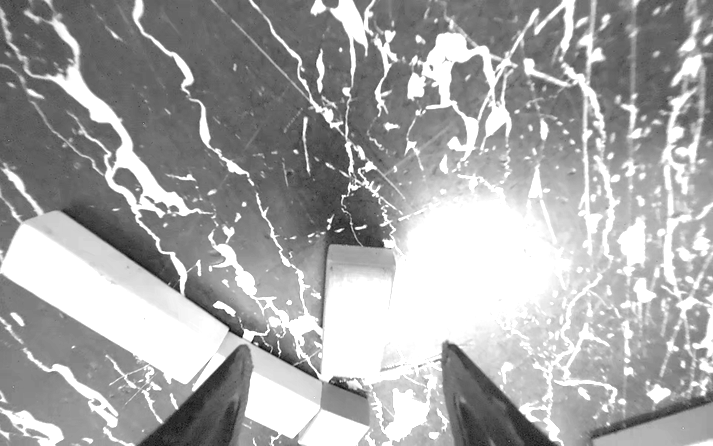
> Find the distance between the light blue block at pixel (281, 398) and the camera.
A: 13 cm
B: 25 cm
A: 13 cm
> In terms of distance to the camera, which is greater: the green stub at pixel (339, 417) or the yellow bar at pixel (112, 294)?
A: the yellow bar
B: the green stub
B: the green stub
